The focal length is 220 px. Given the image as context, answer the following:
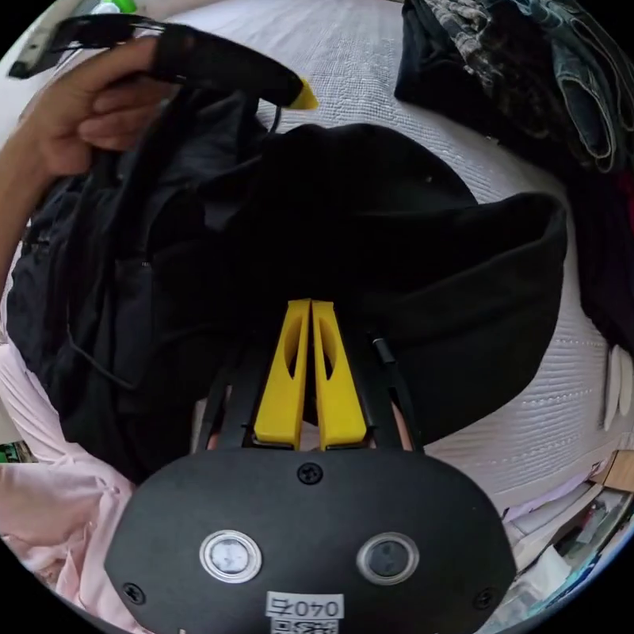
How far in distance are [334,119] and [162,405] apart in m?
0.36

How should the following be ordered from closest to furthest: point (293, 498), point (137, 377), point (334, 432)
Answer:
point (293, 498) < point (334, 432) < point (137, 377)

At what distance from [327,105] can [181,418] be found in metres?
0.40

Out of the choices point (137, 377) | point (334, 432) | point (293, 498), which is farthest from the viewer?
point (137, 377)

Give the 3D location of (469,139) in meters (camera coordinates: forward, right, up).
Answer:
(0.196, 0.211, 0.236)

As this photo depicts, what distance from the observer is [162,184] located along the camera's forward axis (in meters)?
0.18

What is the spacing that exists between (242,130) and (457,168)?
0.810 feet

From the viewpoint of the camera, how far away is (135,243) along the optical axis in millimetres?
176

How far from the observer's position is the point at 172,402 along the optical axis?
0.16 metres

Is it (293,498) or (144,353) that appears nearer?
(293,498)

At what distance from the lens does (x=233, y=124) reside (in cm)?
16.9

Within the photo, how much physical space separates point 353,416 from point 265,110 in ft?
1.11

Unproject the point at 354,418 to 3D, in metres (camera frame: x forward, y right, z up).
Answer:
(0.065, 0.012, -0.032)

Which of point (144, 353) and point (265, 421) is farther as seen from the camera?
point (144, 353)

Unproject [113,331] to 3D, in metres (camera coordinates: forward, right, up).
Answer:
(0.171, -0.210, -0.019)

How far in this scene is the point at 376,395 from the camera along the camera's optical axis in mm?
71

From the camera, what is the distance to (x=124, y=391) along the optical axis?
0.15 m

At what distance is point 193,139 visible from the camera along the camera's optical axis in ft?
0.58

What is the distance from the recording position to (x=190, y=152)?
0.585 feet

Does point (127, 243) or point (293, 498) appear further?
point (127, 243)

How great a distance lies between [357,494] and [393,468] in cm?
1.1

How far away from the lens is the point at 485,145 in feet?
0.64

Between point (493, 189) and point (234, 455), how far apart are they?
0.33 meters
